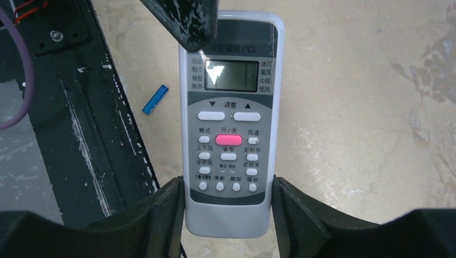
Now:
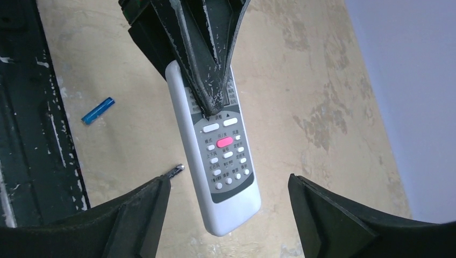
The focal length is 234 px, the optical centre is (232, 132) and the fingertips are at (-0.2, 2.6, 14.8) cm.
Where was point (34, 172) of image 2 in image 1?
[114, 162]
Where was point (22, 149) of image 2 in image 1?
[103, 143]
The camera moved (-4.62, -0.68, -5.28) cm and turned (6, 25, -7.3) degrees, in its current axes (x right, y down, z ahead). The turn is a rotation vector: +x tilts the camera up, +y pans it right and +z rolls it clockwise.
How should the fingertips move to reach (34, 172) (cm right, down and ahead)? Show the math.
In image 1: (114, 162)
Lens distortion: small
Corrected for the turn = (114, 162) rotated by (-6, -25, 7.3) degrees = (-77, 176)
Shift in x = -77 − 34 = -111 px
Pixels from centre = -77 − 232 = -309 px
Depth = (focal length × move right − pixels from centre × move ahead) / shift = (234 × (-4.62) − (-309) × (-5.28)) / (-111) = (-1081.08 − 1631.52) / (-111) = -2712.6 / (-111) = 24.4 cm
Right of the camera ≈ -20.9 cm
Down from the camera ≈ 4.3 cm
Offset = (right, down, depth) − fingertips = (-20.9, 4.3, 24.4) − (-0.2, 2.6, 14.8) = (-20.7, 1.7, 9.6) cm
Between the fingers? no
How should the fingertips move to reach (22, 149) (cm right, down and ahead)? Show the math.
In image 1: (103, 143)
Lens distortion: small
Corrected for the turn = (103, 143) rotated by (-6, -25, 7.3) degrees = (-93, 146)
Shift in x = -93 − 22 = -115 px
Pixels from centre = -93 − 232 = -325 px
Depth = (focal length × move right − pixels from centre × move ahead) / shift = (234 × (-4.62) − (-325) × (-5.28)) / (-115) = (-1081.08 − 1716) / (-115) = -2797.08 / (-115) = 24.3 cm
Right of the camera ≈ -22.1 cm
Down from the camera ≈ 1.8 cm
Offset = (right, down, depth) − fingertips = (-22.1, 1.8, 24.3) − (-0.2, 2.6, 14.8) = (-21.9, -0.8, 9.5) cm
Between the fingers? no
